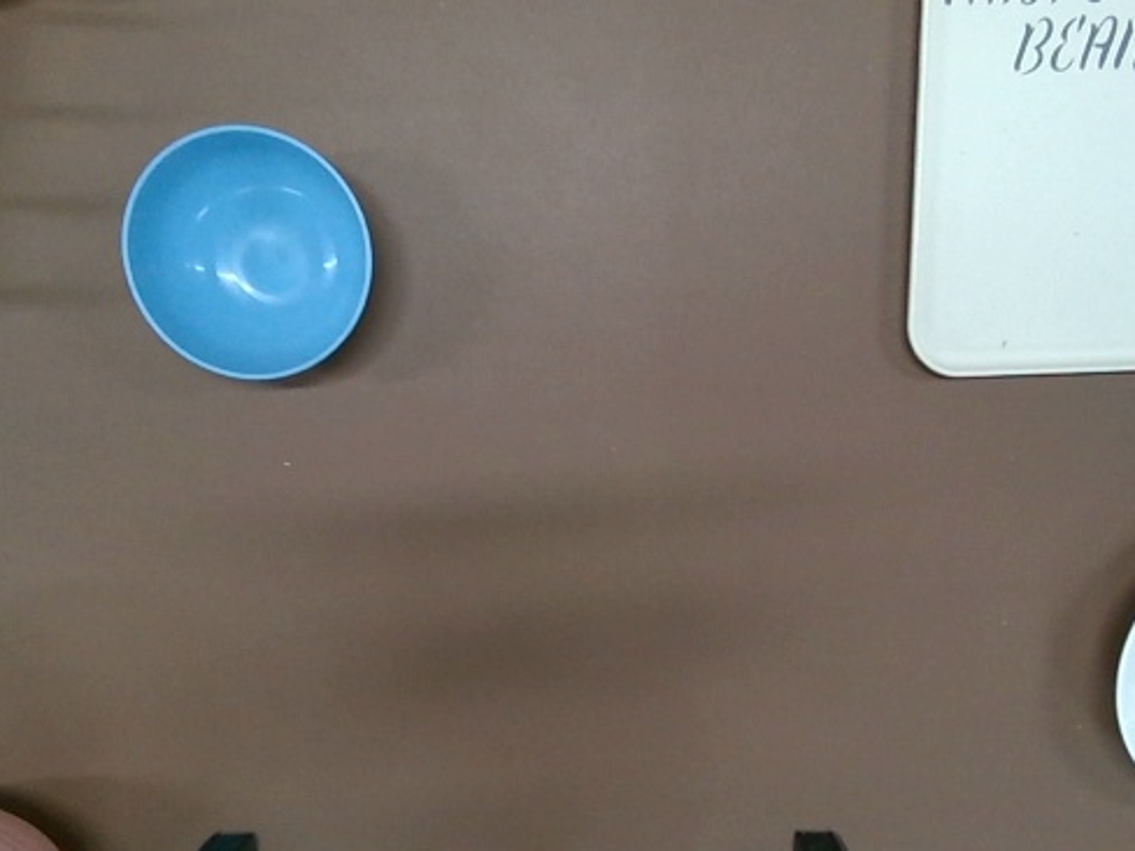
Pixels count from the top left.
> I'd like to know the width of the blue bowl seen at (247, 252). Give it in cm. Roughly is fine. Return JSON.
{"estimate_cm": 13}
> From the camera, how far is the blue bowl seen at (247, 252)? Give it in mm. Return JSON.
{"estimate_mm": 523}
